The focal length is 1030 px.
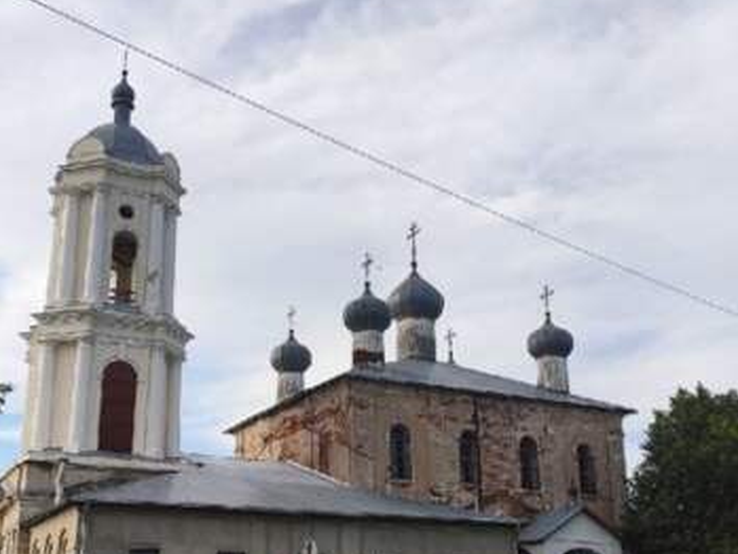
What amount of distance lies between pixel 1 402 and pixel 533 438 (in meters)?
18.5

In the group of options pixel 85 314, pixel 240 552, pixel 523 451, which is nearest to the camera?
pixel 240 552

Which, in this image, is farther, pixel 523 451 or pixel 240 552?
pixel 523 451

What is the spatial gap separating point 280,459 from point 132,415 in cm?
817

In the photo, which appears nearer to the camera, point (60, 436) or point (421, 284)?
point (60, 436)

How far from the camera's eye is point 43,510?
2776 centimetres

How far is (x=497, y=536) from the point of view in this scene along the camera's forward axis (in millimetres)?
28429

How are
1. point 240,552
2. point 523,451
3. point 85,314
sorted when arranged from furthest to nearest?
point 523,451, point 85,314, point 240,552

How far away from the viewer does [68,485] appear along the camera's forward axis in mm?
27635

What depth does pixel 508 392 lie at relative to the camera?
121ft

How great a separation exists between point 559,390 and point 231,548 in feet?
63.0

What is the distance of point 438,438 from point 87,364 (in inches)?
475

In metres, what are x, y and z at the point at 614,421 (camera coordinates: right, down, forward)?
(9.17, 5.45, 38.77)

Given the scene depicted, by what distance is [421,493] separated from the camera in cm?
3347

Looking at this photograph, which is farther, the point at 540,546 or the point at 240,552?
the point at 540,546

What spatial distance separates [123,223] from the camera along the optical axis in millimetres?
31559

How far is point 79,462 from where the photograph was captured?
92.0 ft

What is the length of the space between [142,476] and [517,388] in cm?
1559

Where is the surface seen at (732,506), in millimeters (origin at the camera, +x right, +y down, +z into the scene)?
(11667, 7394, 33315)

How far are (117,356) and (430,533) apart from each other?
34.4 feet

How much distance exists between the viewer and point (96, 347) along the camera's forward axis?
2966 centimetres

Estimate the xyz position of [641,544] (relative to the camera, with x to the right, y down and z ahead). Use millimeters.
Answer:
(9158, 9011, 34627)

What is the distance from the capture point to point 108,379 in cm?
2979
